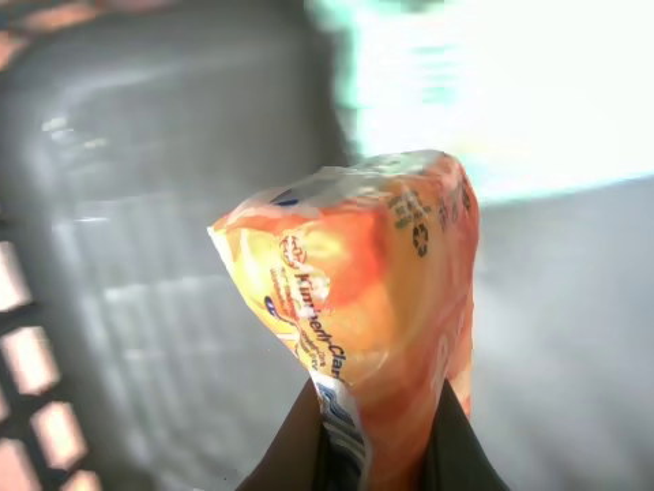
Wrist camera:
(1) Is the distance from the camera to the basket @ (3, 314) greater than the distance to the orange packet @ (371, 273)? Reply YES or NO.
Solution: YES
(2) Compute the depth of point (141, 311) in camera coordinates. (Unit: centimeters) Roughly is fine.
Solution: Somewhere near 20 centimeters.
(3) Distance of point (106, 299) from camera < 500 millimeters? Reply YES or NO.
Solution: YES
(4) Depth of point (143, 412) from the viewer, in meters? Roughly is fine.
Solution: Roughly 0.21 meters from the viewpoint.
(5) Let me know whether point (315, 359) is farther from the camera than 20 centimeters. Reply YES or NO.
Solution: NO
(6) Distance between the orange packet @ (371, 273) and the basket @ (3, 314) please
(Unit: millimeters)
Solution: approx 173 millimeters
